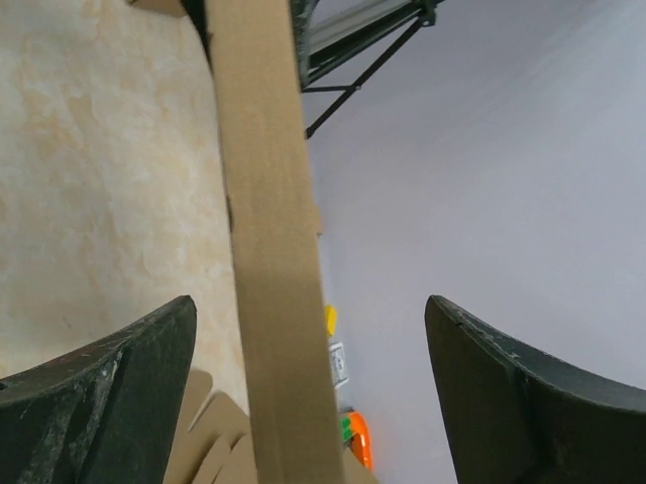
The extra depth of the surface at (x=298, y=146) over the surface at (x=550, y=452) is 8.9 cm.
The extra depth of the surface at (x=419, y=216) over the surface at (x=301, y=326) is 59.5 cm.
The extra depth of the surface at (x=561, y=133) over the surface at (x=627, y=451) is 61.2 cm.
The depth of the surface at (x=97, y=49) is 42.1 cm.
